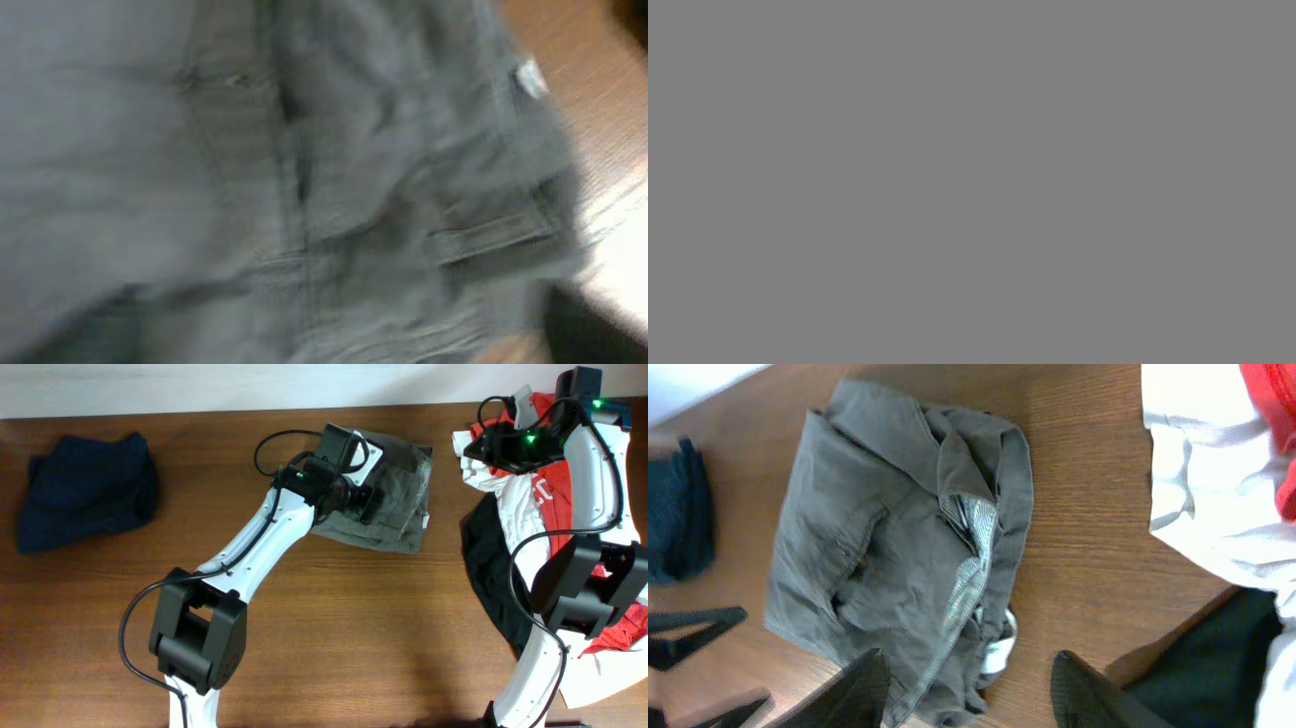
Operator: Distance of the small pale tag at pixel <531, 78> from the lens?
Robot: roughly 25.8 centimetres
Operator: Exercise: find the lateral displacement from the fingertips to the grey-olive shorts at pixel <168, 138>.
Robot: 8.4 centimetres left
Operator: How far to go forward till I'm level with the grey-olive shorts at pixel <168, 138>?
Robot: roughly 13.2 centimetres
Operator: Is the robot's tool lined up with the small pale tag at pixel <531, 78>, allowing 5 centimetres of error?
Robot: no
